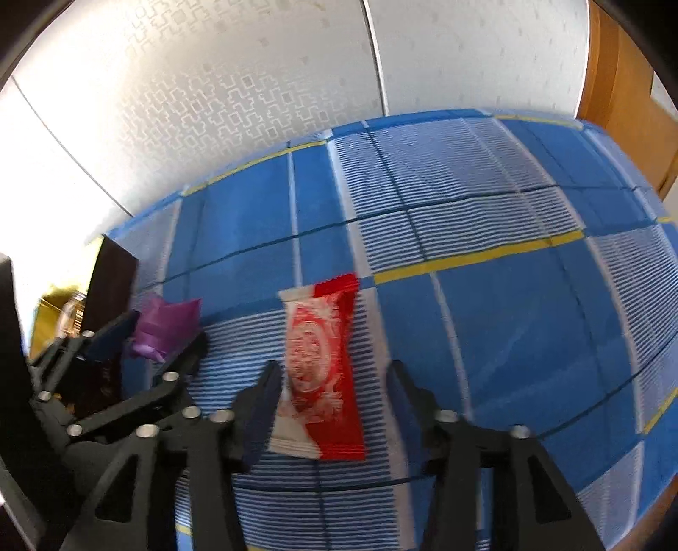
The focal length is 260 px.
Query: How far does the spot at (507, 252) lie from the point of view of this shot? Reply in plain English.
Result: I'd estimate 13.4 cm.
Query: Estimate the camera's range to the spot at (173, 444). Reply in plain English.
Result: Looks like 6.1 cm.
Query: Does the spot at (350, 375) lie farther from the camera than the spot at (391, 226)?
Result: no
Query: From this vantage point, how far off is the spot at (533, 199)? Reply in plain English.
Result: Depth: 14.3 cm.
